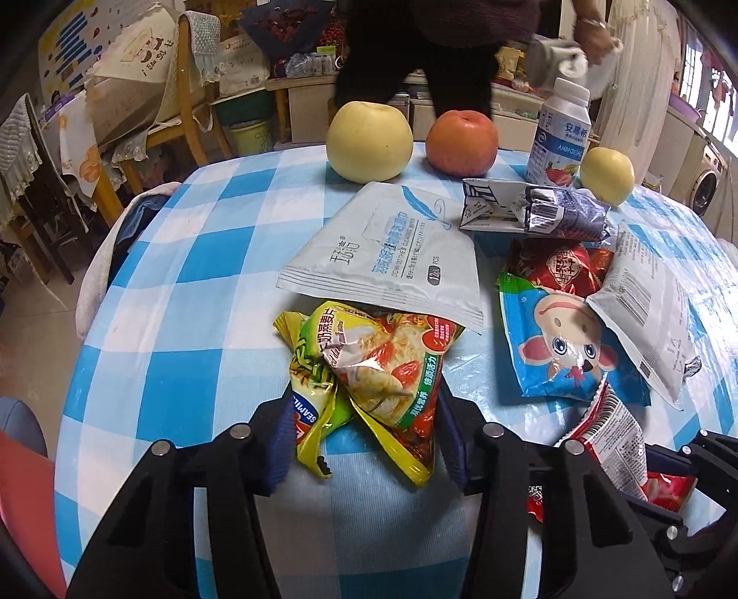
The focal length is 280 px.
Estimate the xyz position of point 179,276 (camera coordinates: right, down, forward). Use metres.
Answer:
(-0.142, -0.021, 0.175)

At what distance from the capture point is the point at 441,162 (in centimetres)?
24.9

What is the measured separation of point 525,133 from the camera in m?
1.092

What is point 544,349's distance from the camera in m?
0.119

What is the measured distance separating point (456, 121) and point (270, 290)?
0.740 ft

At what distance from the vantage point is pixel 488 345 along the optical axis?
0.472 feet

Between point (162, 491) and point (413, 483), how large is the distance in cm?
9.5

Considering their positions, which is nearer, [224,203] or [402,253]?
[402,253]

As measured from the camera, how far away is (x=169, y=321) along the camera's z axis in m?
0.151

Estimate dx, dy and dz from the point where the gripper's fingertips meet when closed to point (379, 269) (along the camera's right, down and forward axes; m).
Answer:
(0.005, -0.053, 0.011)

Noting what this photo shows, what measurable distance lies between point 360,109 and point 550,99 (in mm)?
199

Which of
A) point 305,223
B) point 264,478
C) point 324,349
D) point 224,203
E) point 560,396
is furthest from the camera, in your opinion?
point 224,203

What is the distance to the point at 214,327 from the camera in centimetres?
14.9

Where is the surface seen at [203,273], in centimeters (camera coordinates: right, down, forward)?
(-12.0, -2.3, 17.7)

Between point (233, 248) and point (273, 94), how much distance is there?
1.251 m

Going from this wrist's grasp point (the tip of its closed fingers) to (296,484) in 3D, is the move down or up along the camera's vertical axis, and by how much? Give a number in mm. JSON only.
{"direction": "down", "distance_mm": 42}

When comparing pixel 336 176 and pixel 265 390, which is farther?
pixel 336 176

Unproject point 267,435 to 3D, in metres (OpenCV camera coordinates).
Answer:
(-0.031, 0.040, 0.076)

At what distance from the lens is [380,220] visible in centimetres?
17.4

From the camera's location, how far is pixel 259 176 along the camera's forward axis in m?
0.268

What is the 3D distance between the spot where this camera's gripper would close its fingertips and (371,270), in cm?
5.3

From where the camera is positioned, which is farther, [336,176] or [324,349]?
[336,176]

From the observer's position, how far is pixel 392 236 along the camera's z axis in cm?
16.4

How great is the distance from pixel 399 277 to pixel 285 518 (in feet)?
0.407

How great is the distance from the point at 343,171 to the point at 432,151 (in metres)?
0.095

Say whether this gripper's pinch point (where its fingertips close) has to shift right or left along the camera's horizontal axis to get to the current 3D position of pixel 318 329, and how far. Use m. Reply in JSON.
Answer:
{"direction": "left", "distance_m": 0.019}

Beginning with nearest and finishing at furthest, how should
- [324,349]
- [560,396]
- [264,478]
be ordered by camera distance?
[264,478] < [324,349] < [560,396]
